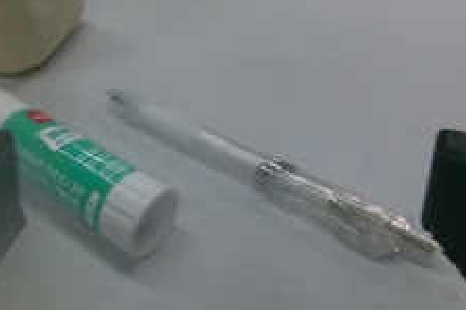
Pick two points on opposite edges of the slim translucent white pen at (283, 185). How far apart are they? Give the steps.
True span ≈ 14.3 cm
Edges: (111, 99), (431, 259)
Apparent span = √((431 − 111)² + (259 − 99)²) = 358 px
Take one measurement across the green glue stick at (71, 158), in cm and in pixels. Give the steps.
True span ≈ 2.3 cm
Edges: (47, 194), (85, 139)
Apparent span = √((85 − 47)² + (194 − 139)²) = 67 px
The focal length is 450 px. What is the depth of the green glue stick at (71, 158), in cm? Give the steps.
Distance = focal length × true span / apparent span = 450 × 2.3 / 67 = 15.4 cm
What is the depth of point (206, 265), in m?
0.15
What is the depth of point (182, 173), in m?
0.18
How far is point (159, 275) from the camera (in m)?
0.15
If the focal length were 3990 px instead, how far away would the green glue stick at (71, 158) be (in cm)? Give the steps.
Distance = focal length × true span / apparent span = 3990 × 2.3 / 67 = 137.0 cm
